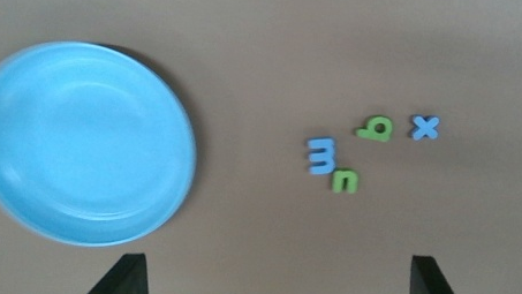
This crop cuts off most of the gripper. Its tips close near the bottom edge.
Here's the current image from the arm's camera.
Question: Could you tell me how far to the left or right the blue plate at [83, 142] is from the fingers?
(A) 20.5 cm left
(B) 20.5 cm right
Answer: (A) 20.5 cm left

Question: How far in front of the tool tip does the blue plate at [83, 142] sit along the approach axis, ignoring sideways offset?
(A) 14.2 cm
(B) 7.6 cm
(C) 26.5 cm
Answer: (C) 26.5 cm

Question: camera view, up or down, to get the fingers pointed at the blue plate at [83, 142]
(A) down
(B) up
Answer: (B) up

